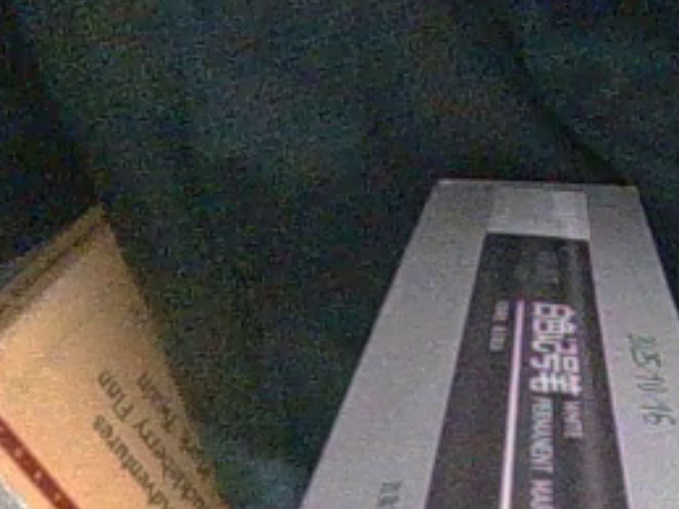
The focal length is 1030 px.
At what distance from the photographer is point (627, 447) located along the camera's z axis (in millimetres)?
88

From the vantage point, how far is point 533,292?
11.8 centimetres

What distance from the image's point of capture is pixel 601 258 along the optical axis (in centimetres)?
12.7

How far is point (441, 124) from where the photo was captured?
0.520ft

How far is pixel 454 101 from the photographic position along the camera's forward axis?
15.8 cm

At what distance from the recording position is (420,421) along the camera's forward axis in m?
0.092

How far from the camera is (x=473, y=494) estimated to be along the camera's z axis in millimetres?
81

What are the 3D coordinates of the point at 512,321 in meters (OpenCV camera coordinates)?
(0.019, 0.007, 0.112)

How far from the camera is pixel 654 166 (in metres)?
0.150

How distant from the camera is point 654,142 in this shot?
0.149 meters
